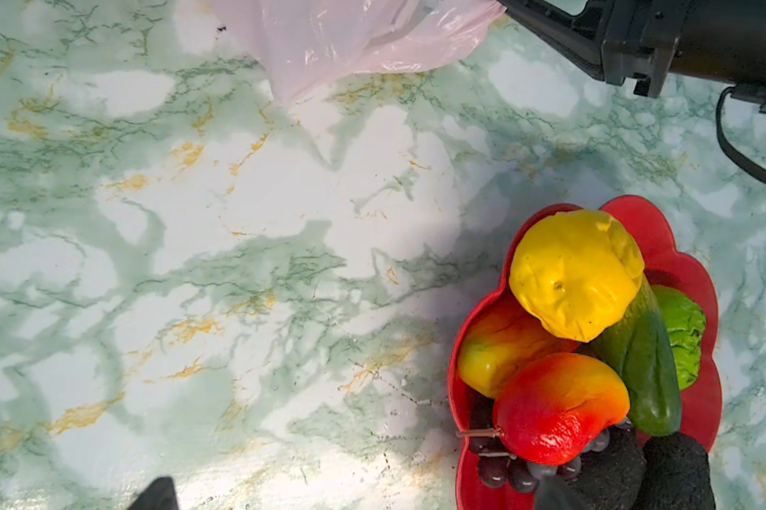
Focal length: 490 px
**Question:** Give the distance from the end effector fingertips to the rounded yellow fruit at [579, 262]. In metres, please. Tell me briefly.
**Answer:** 0.225 m from the fingertips.

